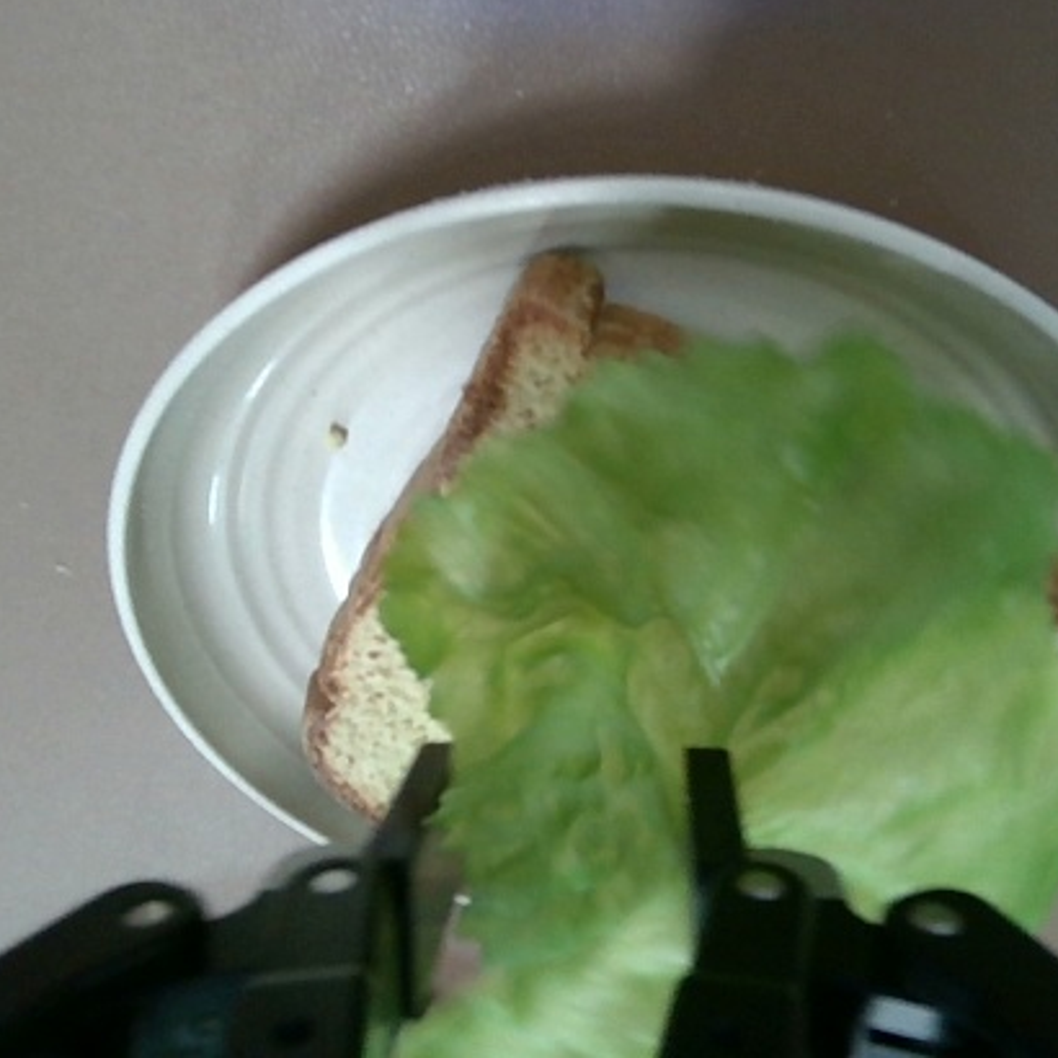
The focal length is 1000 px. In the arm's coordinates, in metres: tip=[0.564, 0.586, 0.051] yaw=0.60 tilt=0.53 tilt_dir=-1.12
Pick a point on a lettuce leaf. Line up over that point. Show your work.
Lettuce leaf: at (778, 556)
Where the gripper would land: (613, 559)
Gap right in the image ≈ 0.030 m
Gap up in the image ≈ 0.047 m
Image right, in the arm's axes = (cos(yaw), sin(yaw)) = (cos(0.60), sin(0.60)) = (0.825, 0.565)
Image up, in the arm's axes = (-sin(yaw), cos(yaw)) = (-0.565, 0.825)
Move = gap right × image right + gap up × image up = 0.030 × (0.825, 0.565) + 0.047 × (-0.565, 0.825) = (-0.002, 0.056) m
New position = tip + move = (0.564, 0.586) + (-0.002, 0.056) = (0.562, 0.642) m
Length of the move = √((-0.002)² + 0.056²) = 0.056 m
Lined up already (within 0.02 m)? 0.056 ≥ 0.02, so no
